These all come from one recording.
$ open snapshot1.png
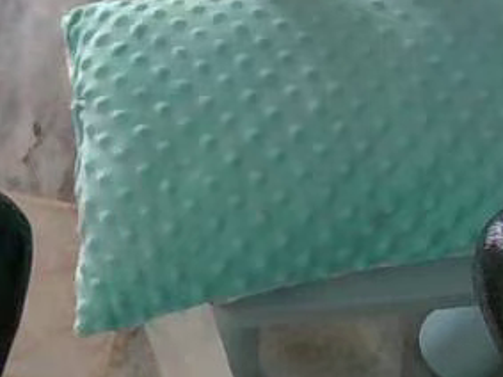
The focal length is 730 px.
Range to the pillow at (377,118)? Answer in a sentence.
From the viewpoint of this photo, the pillow at (377,118) is 47.4cm away.
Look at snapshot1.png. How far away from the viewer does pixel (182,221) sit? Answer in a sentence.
Pixel (182,221) lies at roughly 45.8cm from the camera.
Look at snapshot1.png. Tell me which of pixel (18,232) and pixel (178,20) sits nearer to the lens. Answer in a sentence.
Of pixel (18,232) and pixel (178,20), the camera is closer to pixel (18,232).
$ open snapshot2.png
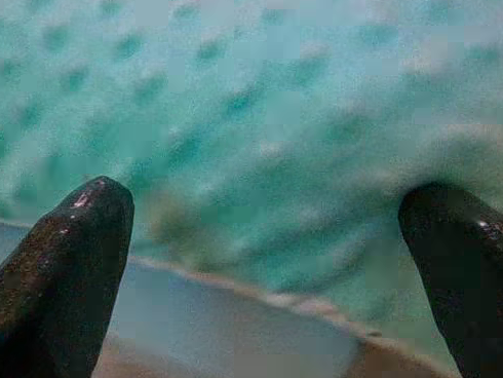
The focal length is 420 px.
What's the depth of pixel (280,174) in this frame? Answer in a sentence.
In camera coordinates, pixel (280,174) has a depth of 10.1cm.
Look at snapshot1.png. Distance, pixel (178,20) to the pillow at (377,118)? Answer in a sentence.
Pixel (178,20) and the pillow at (377,118) are 15.6cm apart.
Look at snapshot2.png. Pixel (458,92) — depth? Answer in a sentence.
Measured from the camera, pixel (458,92) is 9.6cm away.
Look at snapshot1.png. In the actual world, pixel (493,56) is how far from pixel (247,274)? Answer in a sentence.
The direct distance between pixel (493,56) and pixel (247,274) works out to 22.1cm.
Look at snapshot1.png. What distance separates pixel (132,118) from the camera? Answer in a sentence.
The camera's distance to pixel (132,118) comes out to 47.7cm.
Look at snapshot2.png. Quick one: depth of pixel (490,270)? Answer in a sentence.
The camera is separated from pixel (490,270) by 7.3cm.
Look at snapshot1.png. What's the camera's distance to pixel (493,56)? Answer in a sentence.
Pixel (493,56) appears at a camera distance of 49.4cm.
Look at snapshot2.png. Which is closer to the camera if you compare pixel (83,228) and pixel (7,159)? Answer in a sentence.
Looking at pixel (83,228) and pixel (7,159), what sits nearer the lens is pixel (83,228).
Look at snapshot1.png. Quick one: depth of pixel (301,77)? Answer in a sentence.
The estimated depth of pixel (301,77) from the camera is 48.2cm.
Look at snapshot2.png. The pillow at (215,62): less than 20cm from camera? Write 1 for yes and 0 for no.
1
